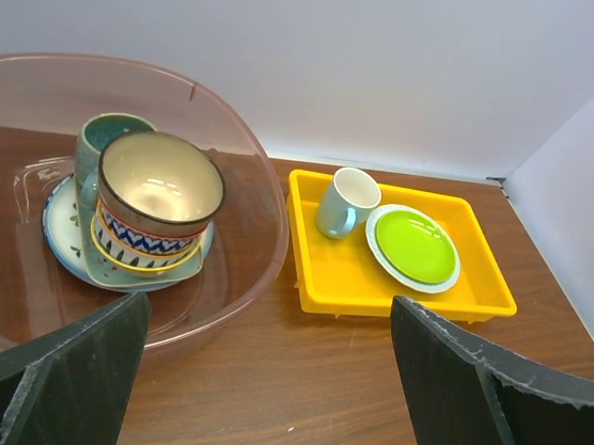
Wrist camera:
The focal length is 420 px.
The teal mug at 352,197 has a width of 73 mm.
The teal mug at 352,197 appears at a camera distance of 659 mm.
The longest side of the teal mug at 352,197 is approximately 118 mm.
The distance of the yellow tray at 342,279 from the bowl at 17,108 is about 522 mm.
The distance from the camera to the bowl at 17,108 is 553 mm.
